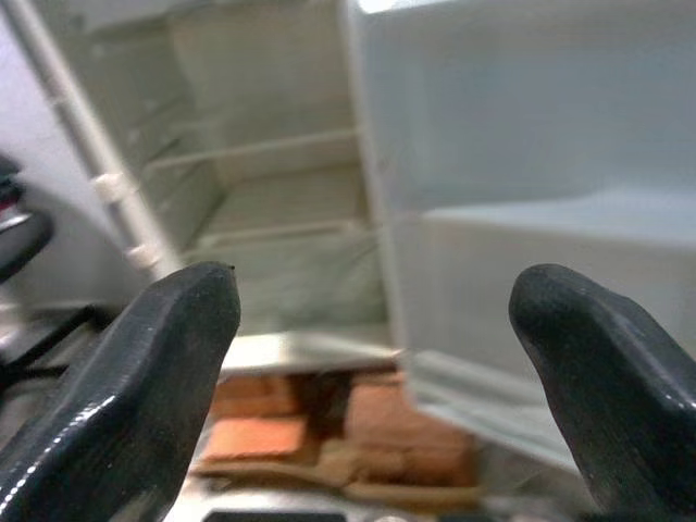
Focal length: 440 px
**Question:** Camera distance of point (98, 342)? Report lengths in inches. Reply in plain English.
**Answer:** Point (98, 342) is at a depth of 2.6 in.

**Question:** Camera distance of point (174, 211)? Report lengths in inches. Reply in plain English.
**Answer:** Point (174, 211) is at a depth of 32.0 in.

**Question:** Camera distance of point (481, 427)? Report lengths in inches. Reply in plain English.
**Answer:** Point (481, 427) is at a depth of 24.5 in.

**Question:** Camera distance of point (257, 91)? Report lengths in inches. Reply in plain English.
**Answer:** Point (257, 91) is at a depth of 35.6 in.

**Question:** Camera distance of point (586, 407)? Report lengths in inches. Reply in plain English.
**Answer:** Point (586, 407) is at a depth of 3.0 in.

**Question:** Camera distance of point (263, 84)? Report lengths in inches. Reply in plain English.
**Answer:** Point (263, 84) is at a depth of 35.2 in.

